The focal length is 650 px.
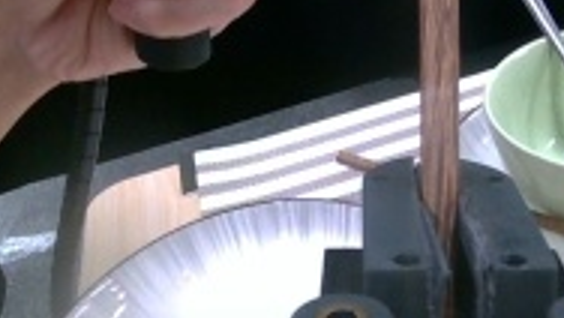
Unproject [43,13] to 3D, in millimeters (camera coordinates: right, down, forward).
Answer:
(-77, -48, 228)

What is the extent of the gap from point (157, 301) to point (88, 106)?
9.5 centimetres

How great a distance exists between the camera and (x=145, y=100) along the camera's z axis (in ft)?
4.347

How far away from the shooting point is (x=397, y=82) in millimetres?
1405

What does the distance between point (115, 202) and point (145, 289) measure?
134mm

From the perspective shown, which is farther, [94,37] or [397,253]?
[94,37]

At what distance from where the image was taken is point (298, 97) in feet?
4.543

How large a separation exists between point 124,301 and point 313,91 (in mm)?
1106

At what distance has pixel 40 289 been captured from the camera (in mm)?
1416

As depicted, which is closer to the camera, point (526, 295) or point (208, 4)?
point (526, 295)

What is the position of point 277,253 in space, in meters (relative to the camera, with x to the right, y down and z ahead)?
(-0.001, 0.046, 0.321)

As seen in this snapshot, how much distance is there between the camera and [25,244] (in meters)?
1.522

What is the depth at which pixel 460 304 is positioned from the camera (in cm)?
8.3

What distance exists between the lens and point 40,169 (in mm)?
1397

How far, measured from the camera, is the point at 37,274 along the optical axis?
4.773 feet

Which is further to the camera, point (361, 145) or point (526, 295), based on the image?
point (361, 145)

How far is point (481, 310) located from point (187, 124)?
1.318 meters
